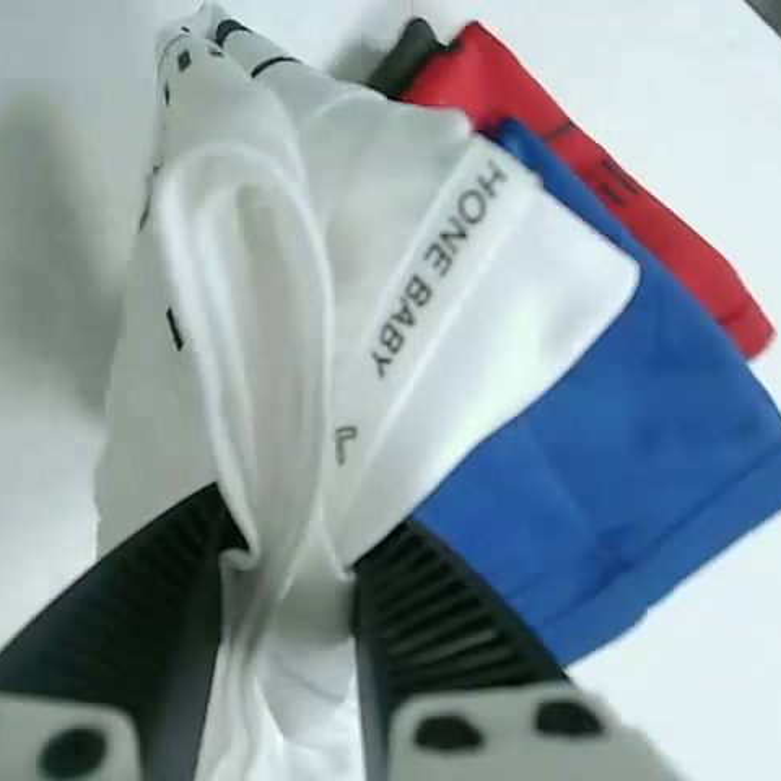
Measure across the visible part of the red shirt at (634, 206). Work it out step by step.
Actual span ≈ 15.6 cm
Opposite edges: (433, 55), (750, 293)
Span in pixels = √((750 - 433)² + (293 - 55)²) = 396 px
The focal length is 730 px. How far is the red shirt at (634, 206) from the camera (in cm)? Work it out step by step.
Depth = focal length · actual span / span in pixels = 730 · 15.6 / 396 = 28.8 cm
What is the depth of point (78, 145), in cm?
25.6
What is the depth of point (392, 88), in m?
0.262
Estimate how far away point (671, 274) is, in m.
0.273
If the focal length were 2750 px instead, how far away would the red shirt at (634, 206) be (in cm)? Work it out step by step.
Depth = focal length · actual span / span in pixels = 2750 · 15.6 / 396 = 108.3 cm
